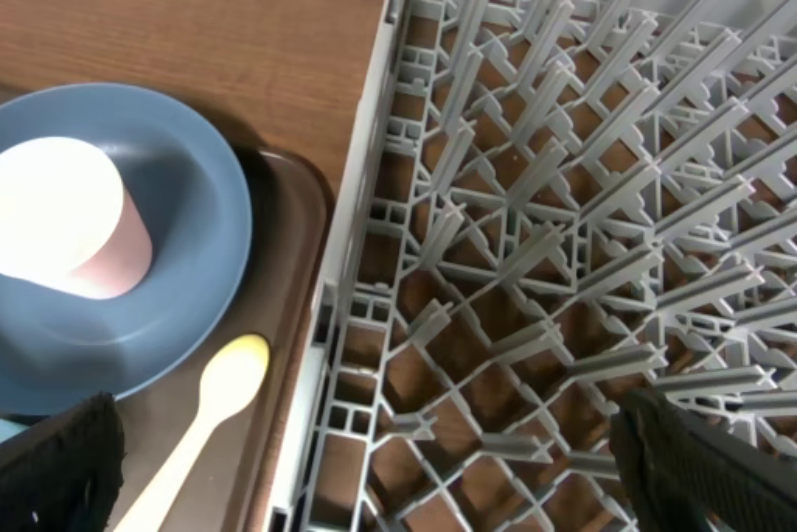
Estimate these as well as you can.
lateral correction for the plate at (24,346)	left
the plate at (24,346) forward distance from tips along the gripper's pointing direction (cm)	17.8
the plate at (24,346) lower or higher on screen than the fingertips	higher
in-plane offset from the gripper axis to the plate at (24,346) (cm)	left: 20.4; down: 10.8
